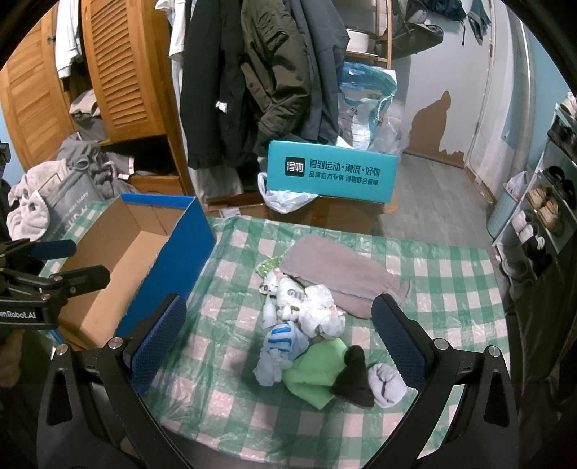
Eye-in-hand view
Question: Give an estimate of the distance between the green cloth near (317, 372) and the black sock near (353, 378). Give it in centimeters.
Answer: roughly 5.0 cm

Question: What's the distance from my viewpoint to the blue striped sock near (279, 337)? Give it in centimeters.
Answer: roughly 25.6 cm

Question: Can you tell how far point (203, 342) is from the camera? Give it in centimeters.
Answer: roughly 27.9 cm

Question: Compared with the black sock near (353, 378), is the table near (451, 274) closer to the camera? Reply YES or NO.
Answer: NO

Question: what depth is the small grey sock roll near (386, 384) at
Give it in centimeters.
Answer: roughly 20.3 cm

Question: What depth does the camera see the grey mitt near (339, 278) at? Give it in centimeters.
Answer: roughly 31.7 cm

Question: The green cloth near (317, 372) closer than point (428, 250)? Reply YES or NO.
Answer: YES

